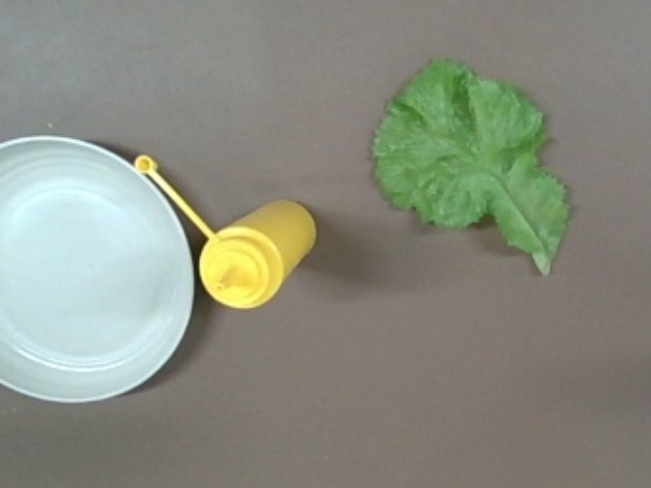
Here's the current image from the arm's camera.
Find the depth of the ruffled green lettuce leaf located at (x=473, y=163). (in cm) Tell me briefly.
About 52.8 centimeters.

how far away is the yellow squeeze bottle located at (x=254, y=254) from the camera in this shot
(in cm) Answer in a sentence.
The camera is 41.8 centimeters from the yellow squeeze bottle located at (x=254, y=254).

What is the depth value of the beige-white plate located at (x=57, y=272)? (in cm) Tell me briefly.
Looks like 59.2 centimeters.

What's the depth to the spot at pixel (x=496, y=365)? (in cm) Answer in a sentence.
It's 55.8 centimeters away.

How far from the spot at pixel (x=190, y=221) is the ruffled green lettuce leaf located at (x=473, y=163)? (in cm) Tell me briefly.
21.3 centimeters

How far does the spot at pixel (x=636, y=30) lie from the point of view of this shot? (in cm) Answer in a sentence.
It's roughly 50.6 centimeters from the lens.

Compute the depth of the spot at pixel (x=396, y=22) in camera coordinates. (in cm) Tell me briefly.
Roughly 53.1 centimeters from the viewpoint.

